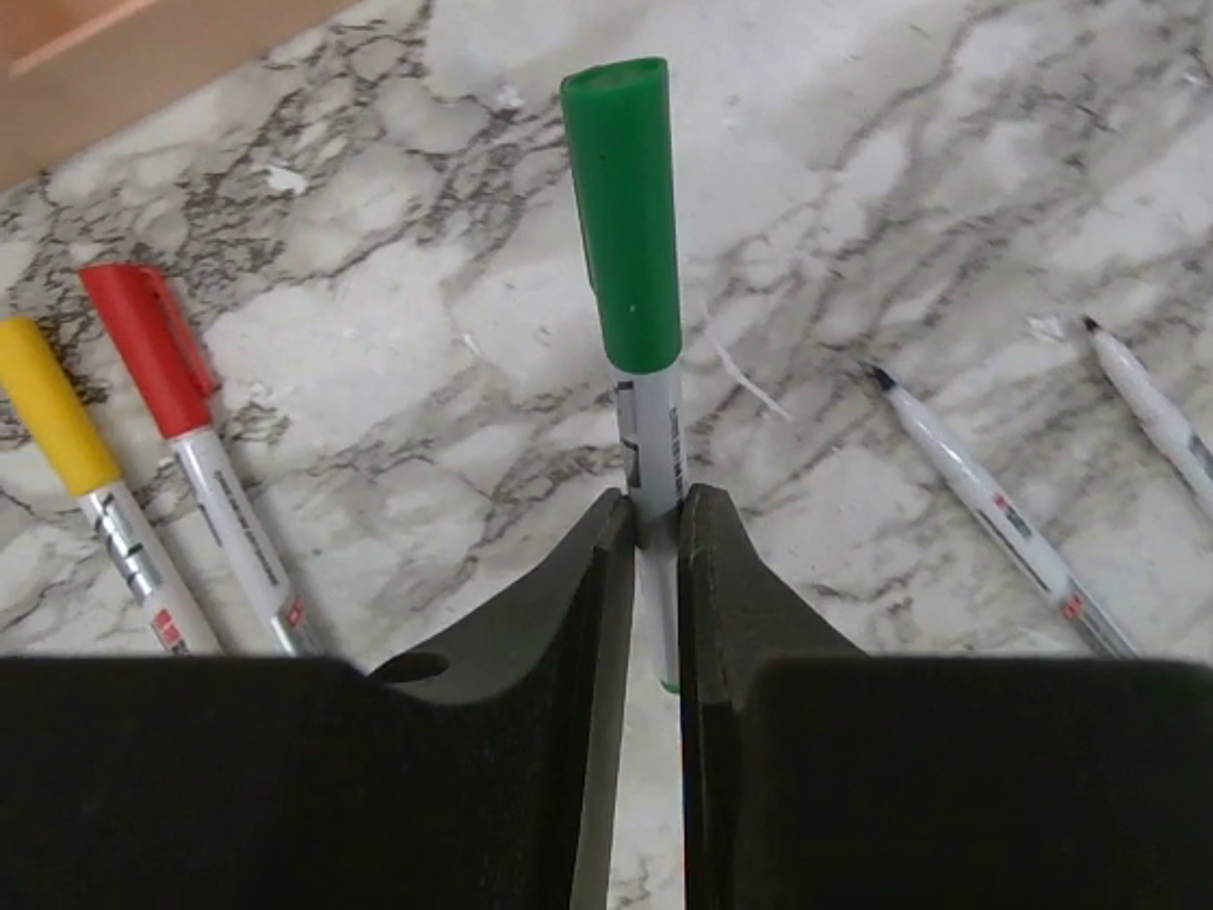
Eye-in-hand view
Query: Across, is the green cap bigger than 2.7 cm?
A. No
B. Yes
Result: A
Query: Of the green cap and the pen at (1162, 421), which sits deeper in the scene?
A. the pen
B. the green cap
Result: A
